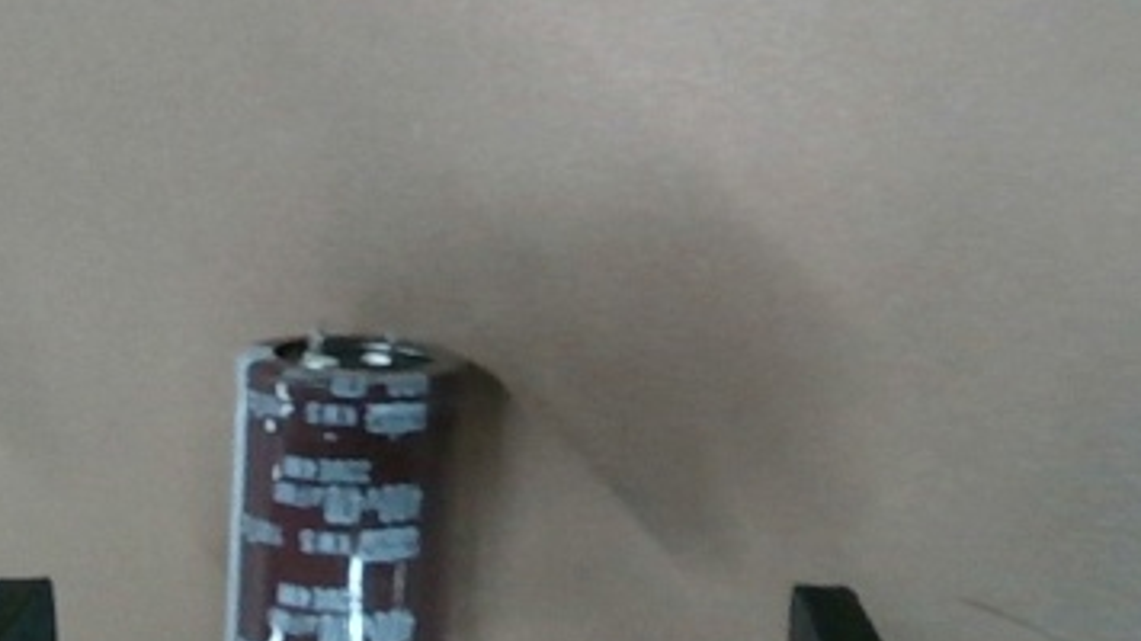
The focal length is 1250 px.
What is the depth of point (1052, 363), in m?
0.162
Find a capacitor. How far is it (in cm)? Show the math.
Location: (344, 418)
Edges: (231, 527), (439, 540)
Apparent size = sqrt((439 - 231)^2 + (540 - 527)^2) = 208 px
True size: about 2.7 cm
Distance from the camera = focal length * true size / apparent size = 1250 * 2.7 / 208 = 16.2 cm
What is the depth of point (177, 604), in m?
0.189
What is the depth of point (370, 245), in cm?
18.1
